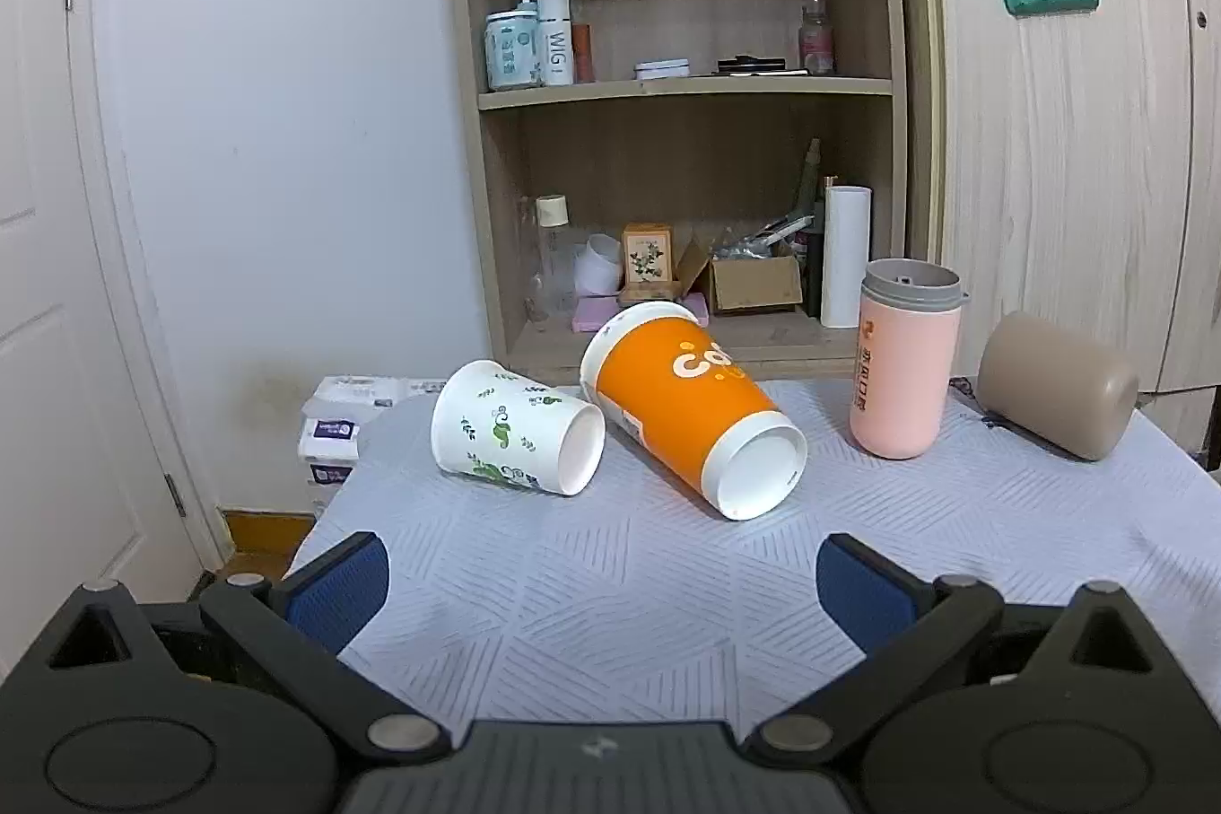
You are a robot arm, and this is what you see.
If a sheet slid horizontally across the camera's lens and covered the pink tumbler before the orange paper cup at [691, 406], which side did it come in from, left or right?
right
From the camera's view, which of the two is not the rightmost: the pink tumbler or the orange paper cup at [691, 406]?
the orange paper cup
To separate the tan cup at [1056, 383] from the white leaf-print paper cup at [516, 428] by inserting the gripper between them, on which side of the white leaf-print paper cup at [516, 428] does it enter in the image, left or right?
right
